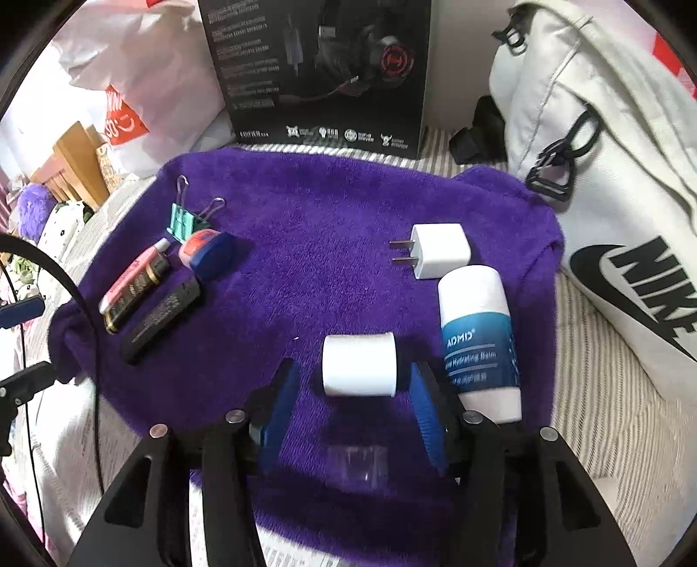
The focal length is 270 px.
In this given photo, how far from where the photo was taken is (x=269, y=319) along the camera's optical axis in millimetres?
149

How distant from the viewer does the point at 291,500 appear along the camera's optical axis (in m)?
0.101

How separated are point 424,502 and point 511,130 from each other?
231mm

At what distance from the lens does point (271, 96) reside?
0.653ft

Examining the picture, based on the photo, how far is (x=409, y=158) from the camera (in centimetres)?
22.9

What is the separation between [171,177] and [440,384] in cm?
27.8

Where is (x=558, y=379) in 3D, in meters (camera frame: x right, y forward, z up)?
(0.129, 0.126, -0.052)

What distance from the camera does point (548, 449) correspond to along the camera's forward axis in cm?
5.3

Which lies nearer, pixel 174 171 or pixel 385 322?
pixel 385 322

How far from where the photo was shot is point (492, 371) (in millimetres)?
97

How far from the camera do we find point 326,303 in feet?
0.500

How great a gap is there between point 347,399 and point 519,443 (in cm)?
8.5

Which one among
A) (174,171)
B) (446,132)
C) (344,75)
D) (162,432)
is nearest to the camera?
(162,432)

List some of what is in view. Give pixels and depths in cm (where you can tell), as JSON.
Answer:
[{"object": "clear plastic cap", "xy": [357, 469]}, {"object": "white Nike bag", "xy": [610, 196]}, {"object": "white plug adapter", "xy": [438, 251], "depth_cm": 13.7}, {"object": "purple towel", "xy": [314, 244], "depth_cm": 17.3}, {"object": "blue-and-white balm tube", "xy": [477, 340], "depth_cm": 10.4}, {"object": "small white cylinder", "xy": [360, 364], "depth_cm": 10.9}]

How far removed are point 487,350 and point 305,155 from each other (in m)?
0.174

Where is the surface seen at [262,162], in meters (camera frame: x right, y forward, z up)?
(-0.072, 0.185, 0.107)

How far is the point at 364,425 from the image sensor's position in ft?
0.394

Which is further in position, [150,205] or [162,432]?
[150,205]
